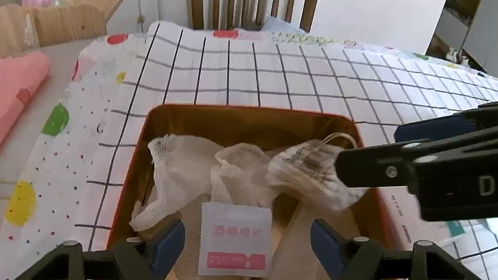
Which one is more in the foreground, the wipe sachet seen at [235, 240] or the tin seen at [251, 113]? the wipe sachet
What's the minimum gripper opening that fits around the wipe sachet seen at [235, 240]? approx. 0.049 m
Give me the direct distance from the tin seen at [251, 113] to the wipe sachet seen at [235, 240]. approx. 0.112 m
